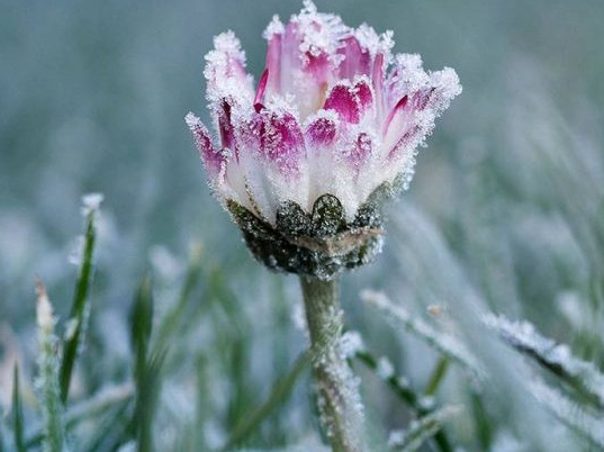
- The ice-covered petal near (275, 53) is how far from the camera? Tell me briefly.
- The depth of the ice-covered petal near (275, 53) is 0.098 m.
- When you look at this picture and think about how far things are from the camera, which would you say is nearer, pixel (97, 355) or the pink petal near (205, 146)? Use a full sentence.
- Of the two, pixel (97, 355) and the pink petal near (205, 146), the one nearest the camera is the pink petal near (205, 146).
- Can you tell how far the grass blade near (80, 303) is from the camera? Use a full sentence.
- The range from the camera to the grass blade near (80, 303) is 0.102 m.
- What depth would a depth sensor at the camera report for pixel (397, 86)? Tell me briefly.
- Pixel (397, 86) has a depth from the camera of 0.094 m.
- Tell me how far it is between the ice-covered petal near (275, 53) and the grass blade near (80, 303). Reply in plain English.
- Straight-line distance, the ice-covered petal near (275, 53) to the grass blade near (80, 303): 0.021 m.
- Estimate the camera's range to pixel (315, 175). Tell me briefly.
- Pixel (315, 175) lies at roughly 0.090 m from the camera.
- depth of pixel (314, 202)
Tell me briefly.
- Looking through the camera, pixel (314, 202) is about 0.090 m away.
